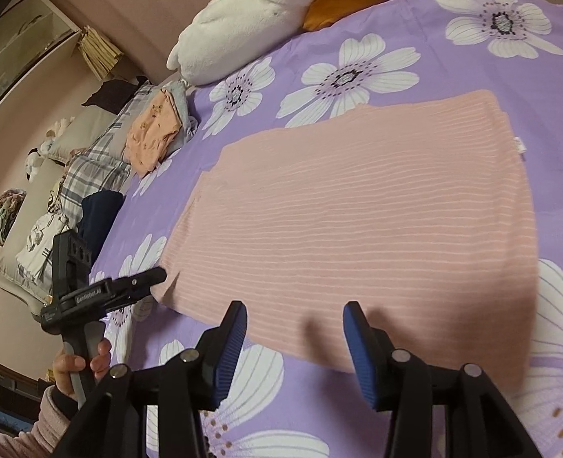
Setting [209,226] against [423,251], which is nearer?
[423,251]

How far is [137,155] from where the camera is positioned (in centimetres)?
66.5

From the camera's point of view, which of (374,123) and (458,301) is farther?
(374,123)

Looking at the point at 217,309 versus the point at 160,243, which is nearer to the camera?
the point at 217,309

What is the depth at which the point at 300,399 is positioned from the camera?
0.136 m

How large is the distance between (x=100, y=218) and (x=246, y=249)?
28.42 inches

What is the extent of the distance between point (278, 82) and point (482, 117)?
1.313 ft

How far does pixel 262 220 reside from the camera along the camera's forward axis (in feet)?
0.804

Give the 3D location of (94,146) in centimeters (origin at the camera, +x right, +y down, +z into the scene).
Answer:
(-96.2, -43.8, 97.1)

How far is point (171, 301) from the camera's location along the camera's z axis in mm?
268

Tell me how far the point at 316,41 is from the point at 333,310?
466mm

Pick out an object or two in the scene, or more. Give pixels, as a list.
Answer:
- fuzzy pale-pink sleeve (47, 423)

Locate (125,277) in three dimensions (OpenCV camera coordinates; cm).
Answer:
(-16.0, 4.6, 21.7)

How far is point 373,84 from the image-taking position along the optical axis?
0.902ft

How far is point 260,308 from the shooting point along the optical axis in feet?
0.630

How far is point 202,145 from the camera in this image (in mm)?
502

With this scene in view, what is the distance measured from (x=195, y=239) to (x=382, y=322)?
9.59 inches

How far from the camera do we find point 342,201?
198 mm
